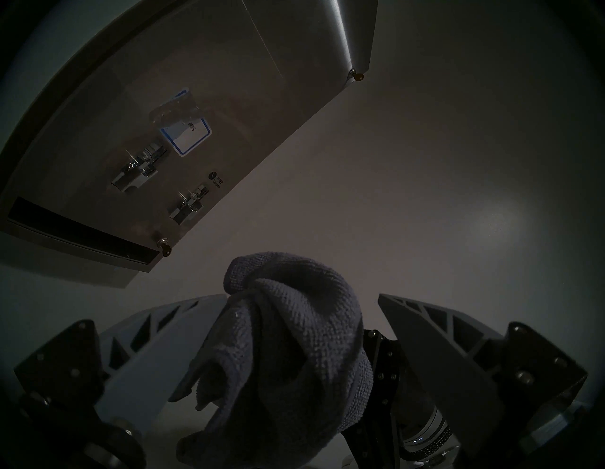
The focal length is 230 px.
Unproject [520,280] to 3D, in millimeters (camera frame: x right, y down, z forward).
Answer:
(679, 140, 600)

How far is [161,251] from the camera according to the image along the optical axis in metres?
0.413

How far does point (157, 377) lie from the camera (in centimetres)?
6.4

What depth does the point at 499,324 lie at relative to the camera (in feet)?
1.933

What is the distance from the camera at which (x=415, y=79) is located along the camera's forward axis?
72.9cm

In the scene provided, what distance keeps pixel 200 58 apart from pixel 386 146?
2.040 feet

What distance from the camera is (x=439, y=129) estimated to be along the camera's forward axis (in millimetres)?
697

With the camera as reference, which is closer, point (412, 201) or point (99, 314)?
point (99, 314)

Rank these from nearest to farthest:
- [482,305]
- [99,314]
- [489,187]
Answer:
[99,314] < [482,305] < [489,187]

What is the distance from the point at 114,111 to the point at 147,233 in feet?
0.691

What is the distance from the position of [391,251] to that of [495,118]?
621mm

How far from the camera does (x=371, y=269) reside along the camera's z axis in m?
0.664

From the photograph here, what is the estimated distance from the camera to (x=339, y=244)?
68.5cm

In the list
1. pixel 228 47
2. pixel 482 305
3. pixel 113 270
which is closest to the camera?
pixel 228 47

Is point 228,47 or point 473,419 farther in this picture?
point 228,47

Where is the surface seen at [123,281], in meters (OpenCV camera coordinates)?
(-0.392, 0.100, 0.455)

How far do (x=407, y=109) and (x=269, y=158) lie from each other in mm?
515

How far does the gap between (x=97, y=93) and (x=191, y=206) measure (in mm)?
241

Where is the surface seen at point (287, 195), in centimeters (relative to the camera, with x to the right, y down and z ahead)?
(-4.4, -12.8, 72.3)

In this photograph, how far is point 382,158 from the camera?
27.83 inches

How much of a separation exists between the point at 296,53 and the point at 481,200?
0.678 metres

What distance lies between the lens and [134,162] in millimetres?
259

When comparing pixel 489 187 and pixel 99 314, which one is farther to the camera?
pixel 489 187
